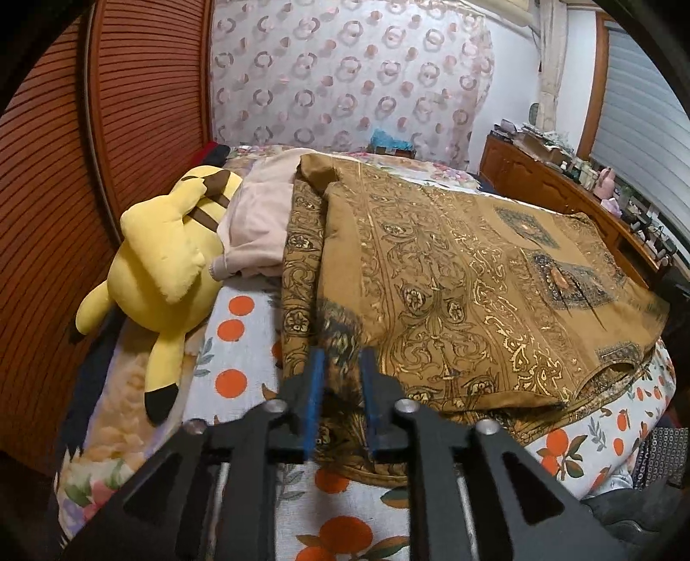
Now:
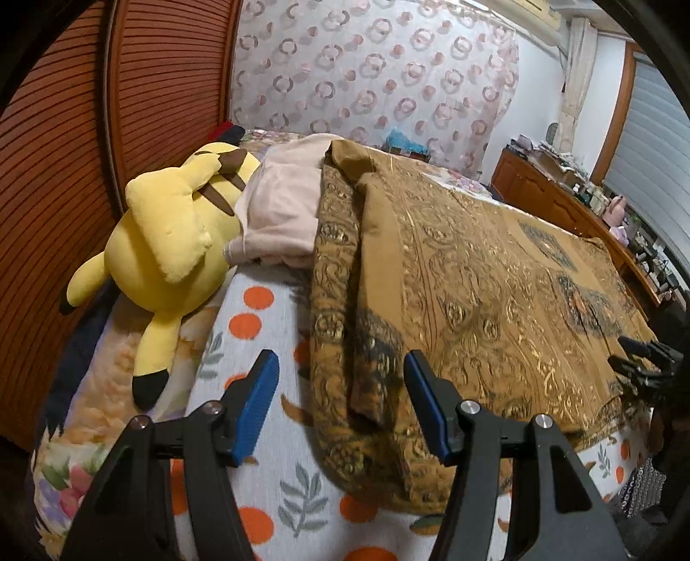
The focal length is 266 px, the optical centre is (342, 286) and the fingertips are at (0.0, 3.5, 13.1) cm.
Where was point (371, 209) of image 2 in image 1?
[332, 216]
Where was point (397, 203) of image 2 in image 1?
[358, 207]
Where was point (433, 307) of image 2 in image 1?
[391, 294]
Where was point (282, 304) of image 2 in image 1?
[261, 308]
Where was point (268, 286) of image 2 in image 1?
[249, 295]
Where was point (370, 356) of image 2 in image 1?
[326, 335]
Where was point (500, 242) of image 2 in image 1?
[471, 229]
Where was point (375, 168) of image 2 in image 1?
[338, 178]
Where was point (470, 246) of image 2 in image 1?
[432, 237]
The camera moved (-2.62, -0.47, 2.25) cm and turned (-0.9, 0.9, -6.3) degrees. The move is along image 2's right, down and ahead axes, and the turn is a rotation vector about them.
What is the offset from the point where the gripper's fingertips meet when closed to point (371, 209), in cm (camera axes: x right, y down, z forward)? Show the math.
In image 1: (332, 216)
Lens distortion: small
Corrected for the turn = (332, 216) rotated by (0.9, -0.9, 6.3) degrees = (336, 211)
Parallax in x = 336 - 371 = -35 px
Pixels from centre = 336 - 342 = -6 px
Depth = (focal length * move right - pixels from centre * move ahead) / parallax = (266 * (-2.62) - (-6) * 2.25) / (-35) = (-696.92 - (-13.5)) / (-35) = -683.42 / (-35) = 19.5 cm
Right of the camera ~ 2.2 cm
Down from the camera ~ -5.8 cm
From the fingertips = (right, down, depth) - fingertips = (2.2, -5.8, 19.5) - (0.0, 3.5, 13.1) = (2.2, -9.3, 6.4) cm
If I closed now, would that point be between the fingertips? no
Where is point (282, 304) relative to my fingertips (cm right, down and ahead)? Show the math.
In image 1: (261, 308)
Lens distortion: too large to triangulate
Depth ~ 16.8 cm
Right of the camera = (x - centre x) * depth / focal length = (282 - 342) * 16.8 / 266 = -3.8 cm
Down from the camera = (y - centre y) * depth / focal length = (304 - 286) * 16.8 / 266 = 1.1 cm
From the fingertips = (right, down, depth) - fingertips = (-3.8, 1.1, 16.8) - (0.0, 3.5, 13.1) = (-3.8, -2.4, 3.7) cm
If I closed now, would that point be between the fingertips? no
